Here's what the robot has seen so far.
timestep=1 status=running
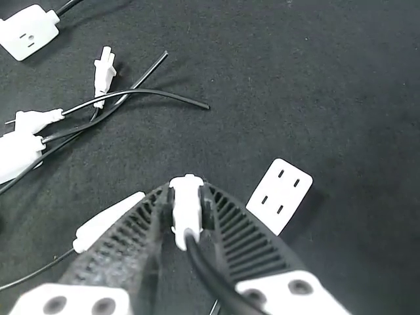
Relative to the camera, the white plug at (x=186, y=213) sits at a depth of five inches.
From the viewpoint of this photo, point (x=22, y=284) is eight inches away.
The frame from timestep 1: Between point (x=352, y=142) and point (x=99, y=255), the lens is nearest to point (x=99, y=255).
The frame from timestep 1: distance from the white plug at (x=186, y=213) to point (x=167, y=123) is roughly six inches
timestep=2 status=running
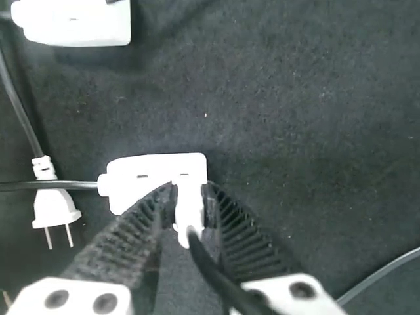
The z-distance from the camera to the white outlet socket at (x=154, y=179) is six inches.
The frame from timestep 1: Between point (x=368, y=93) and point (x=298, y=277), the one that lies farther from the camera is point (x=368, y=93).
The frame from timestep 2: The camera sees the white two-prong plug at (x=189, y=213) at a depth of five inches.
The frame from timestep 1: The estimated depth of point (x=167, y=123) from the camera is ten inches.
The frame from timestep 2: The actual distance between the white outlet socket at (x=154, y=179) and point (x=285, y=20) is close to four inches.
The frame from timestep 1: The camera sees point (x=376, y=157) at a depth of nine inches.
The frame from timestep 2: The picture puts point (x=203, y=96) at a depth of six inches.
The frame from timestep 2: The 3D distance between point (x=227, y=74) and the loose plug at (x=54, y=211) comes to five inches.
